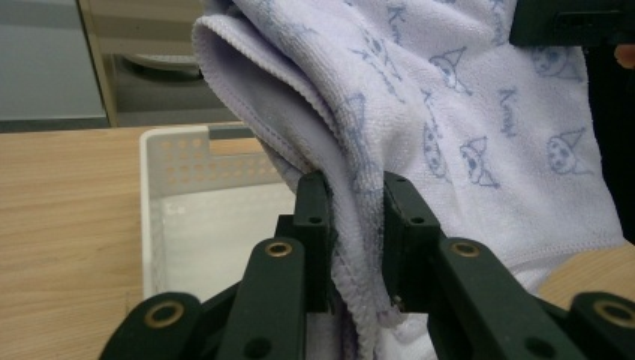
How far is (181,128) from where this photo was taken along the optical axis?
1.102 feet

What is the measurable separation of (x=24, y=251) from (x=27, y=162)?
134mm

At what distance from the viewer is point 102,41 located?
1138 mm

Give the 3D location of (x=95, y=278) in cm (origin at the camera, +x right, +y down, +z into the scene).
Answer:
(-19.6, 8.6, 28.3)

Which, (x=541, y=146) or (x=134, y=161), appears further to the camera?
(x=134, y=161)

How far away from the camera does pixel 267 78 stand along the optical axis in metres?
0.103

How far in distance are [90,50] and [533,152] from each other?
1.389m

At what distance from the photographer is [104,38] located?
1136mm

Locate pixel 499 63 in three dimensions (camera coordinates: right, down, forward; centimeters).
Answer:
(9.8, -6.3, 17.4)

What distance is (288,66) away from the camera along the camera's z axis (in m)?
0.096

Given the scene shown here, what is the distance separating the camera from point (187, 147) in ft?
1.126

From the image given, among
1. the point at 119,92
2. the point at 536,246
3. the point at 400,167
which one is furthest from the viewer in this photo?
the point at 119,92

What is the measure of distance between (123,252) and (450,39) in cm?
32.2

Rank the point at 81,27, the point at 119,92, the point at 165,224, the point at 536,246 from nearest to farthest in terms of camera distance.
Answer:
the point at 536,246
the point at 165,224
the point at 81,27
the point at 119,92

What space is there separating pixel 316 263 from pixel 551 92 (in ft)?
0.597

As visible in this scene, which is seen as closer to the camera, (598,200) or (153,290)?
(598,200)

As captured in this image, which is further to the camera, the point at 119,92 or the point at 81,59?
the point at 119,92

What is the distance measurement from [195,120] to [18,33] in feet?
2.090

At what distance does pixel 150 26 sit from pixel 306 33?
1.349 m

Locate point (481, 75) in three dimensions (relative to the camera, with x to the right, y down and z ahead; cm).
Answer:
(8.7, -5.5, 17.1)

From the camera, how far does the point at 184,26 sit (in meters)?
1.238

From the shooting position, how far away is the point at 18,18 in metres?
0.981

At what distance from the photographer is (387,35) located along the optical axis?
16.3cm
